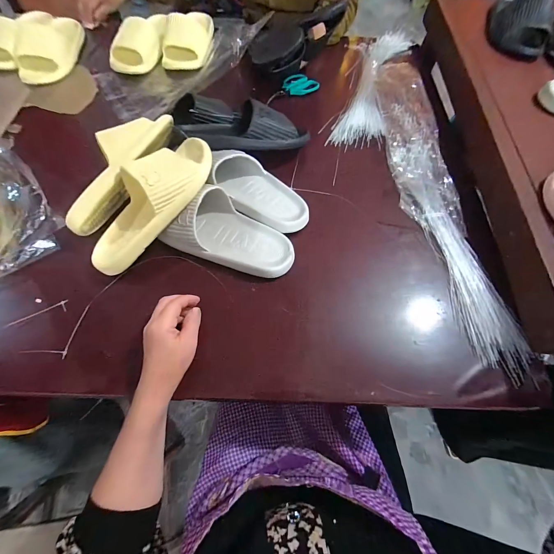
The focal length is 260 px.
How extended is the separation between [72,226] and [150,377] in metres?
0.274

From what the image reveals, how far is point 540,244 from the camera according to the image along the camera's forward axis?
15.30 inches

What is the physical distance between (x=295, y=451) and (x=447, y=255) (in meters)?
0.445

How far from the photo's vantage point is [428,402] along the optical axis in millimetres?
427

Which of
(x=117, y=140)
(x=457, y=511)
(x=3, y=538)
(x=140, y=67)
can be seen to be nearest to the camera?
(x=117, y=140)

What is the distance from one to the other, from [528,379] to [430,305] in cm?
16.0

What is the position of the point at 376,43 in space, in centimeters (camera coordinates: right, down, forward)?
(28.0, -65.6, 74.1)

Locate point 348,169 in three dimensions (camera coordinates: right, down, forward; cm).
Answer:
(14.9, -22.5, 55.1)

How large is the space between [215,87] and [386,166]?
476mm

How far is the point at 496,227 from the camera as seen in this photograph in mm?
472

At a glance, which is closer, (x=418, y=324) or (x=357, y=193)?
(x=418, y=324)

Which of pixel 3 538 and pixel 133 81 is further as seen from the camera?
pixel 133 81

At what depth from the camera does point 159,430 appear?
31.9cm

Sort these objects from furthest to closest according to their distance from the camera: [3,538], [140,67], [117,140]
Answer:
1. [140,67]
2. [3,538]
3. [117,140]

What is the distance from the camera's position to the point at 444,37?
0.699 metres

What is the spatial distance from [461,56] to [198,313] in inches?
32.15

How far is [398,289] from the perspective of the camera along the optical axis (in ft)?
1.550

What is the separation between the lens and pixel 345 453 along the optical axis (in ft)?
1.605

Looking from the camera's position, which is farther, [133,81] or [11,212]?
[133,81]

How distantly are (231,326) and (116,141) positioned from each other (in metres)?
0.386

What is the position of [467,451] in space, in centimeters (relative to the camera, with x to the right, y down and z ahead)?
(68.7, 62.9, 94.7)

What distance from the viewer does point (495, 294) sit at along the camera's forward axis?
422 mm

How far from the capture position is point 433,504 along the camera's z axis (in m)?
0.908
